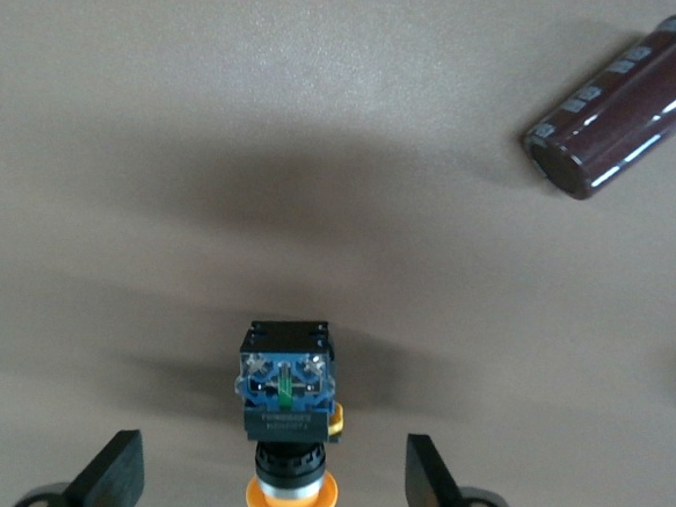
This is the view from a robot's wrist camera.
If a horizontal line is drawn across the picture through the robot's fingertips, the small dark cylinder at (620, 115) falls above it.
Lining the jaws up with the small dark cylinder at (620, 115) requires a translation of 10 centimetres right and 11 centimetres up.
